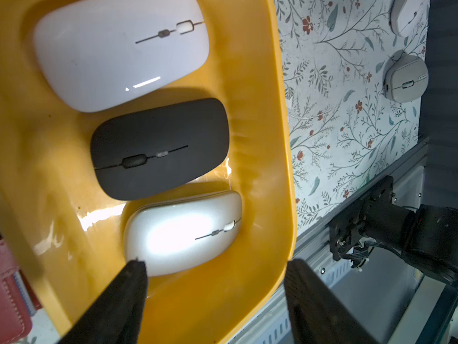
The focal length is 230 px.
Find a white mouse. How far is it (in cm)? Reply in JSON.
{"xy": [119, 44], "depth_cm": 13.4}
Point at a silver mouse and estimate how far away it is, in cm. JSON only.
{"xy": [182, 233], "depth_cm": 17.9}
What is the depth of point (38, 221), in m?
0.113
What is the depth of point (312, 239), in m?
0.334
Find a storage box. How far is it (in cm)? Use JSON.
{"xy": [274, 93], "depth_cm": 16.2}
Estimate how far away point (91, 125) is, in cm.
15.4
